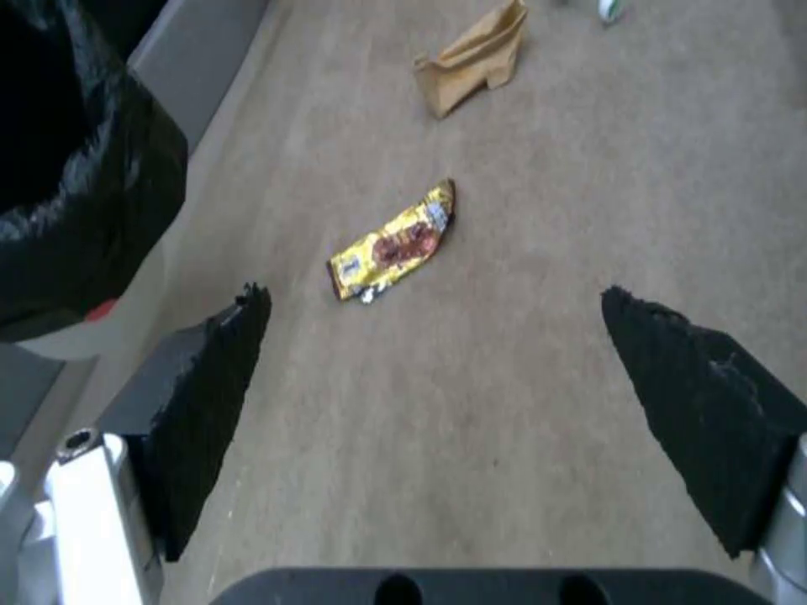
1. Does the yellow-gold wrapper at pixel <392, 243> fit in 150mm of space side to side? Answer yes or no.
Yes.
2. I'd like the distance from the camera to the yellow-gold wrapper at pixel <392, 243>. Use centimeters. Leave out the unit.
58.3
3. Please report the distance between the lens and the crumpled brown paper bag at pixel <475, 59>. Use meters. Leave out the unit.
0.650
